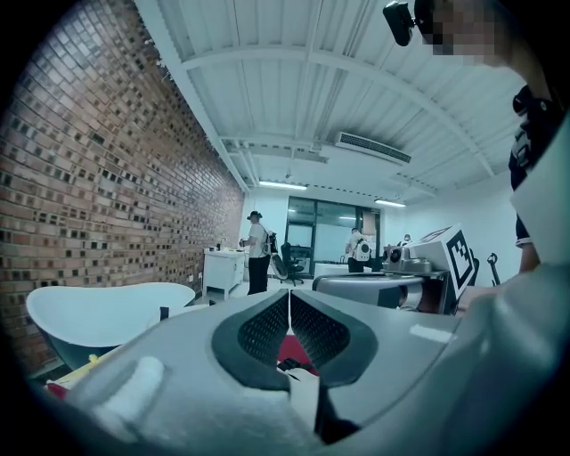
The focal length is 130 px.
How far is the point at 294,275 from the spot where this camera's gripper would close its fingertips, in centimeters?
386.3

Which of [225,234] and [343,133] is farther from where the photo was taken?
[225,234]

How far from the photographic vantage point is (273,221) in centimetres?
397.2

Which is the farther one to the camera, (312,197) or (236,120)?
(312,197)

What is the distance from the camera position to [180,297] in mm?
933

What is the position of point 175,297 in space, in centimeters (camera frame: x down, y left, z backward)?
(67.4, 101.9, -92.1)

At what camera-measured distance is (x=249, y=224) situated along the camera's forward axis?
3.849m

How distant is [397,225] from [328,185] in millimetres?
2863

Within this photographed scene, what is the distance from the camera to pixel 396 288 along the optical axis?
0.091 meters

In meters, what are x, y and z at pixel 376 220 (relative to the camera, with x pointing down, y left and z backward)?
(-0.101, -3.308, -4.456)

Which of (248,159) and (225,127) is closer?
(225,127)

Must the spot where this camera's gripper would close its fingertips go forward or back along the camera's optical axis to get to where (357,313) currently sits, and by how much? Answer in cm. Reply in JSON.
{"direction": "back", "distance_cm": 4.7}

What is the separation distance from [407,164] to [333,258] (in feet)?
10.840

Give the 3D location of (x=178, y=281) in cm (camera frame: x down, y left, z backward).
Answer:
(75.1, 138.3, -136.0)

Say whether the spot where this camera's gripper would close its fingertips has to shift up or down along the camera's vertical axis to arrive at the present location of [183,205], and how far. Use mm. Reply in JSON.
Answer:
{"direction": "up", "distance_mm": 273}

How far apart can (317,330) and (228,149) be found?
9.633 feet

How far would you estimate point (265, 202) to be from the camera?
13.192ft

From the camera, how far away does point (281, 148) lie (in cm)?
245.9

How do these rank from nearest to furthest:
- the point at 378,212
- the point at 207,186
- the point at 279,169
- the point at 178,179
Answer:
1. the point at 178,179
2. the point at 207,186
3. the point at 279,169
4. the point at 378,212

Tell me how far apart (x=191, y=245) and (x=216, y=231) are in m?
0.780

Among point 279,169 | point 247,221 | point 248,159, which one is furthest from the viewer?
point 247,221

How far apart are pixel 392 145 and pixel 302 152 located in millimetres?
1673

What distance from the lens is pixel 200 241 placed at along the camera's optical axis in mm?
1882

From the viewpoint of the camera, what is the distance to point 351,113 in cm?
145.8

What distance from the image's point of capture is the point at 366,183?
10.921ft

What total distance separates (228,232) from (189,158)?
1950mm

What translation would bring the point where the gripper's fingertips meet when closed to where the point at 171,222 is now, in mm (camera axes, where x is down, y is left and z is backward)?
(-64, 1288, -1111)
